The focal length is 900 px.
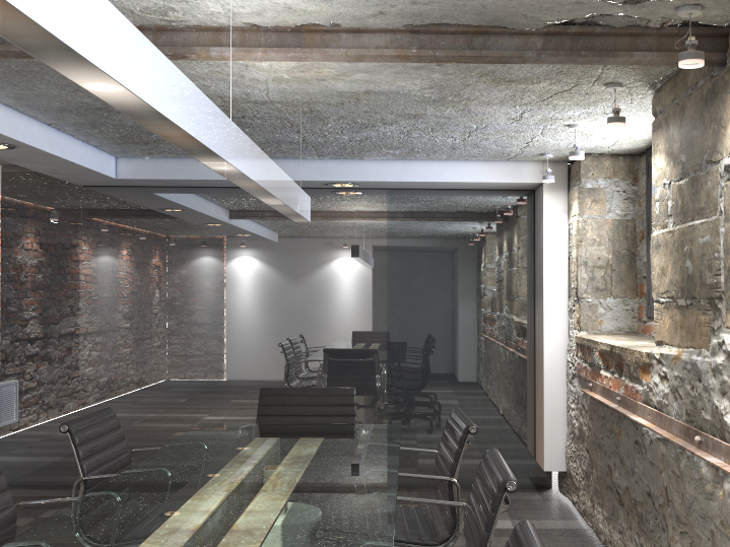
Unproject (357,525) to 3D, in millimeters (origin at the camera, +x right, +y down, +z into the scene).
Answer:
(-18, 644, 2301)

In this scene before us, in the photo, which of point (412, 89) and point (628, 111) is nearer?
point (412, 89)

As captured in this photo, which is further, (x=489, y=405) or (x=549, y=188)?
(x=489, y=405)

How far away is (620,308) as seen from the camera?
5273 mm

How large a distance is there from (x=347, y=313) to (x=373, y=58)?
10.9ft

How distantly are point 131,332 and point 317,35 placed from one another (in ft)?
12.2

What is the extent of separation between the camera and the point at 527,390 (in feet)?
19.6

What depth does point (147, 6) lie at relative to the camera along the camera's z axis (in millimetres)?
2727

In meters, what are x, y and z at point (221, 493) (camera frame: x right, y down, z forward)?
(-0.42, 0.65, 2.68)

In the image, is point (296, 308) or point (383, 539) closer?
point (383, 539)

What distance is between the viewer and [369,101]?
13.1 feet

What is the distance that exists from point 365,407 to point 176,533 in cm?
386

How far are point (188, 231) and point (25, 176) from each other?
1151 millimetres

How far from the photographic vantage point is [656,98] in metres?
3.60

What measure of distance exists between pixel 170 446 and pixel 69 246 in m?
3.07

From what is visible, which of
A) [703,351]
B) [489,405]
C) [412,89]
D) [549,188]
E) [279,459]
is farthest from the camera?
[489,405]

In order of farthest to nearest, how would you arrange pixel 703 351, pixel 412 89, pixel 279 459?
pixel 412 89 → pixel 279 459 → pixel 703 351

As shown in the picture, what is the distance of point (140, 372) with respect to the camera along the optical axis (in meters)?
6.15

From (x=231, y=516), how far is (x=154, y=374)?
388 centimetres

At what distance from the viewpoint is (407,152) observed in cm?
541

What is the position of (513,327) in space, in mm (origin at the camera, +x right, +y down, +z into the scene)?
(997, 362, 6001)

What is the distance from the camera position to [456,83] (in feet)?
11.9

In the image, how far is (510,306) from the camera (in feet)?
19.7
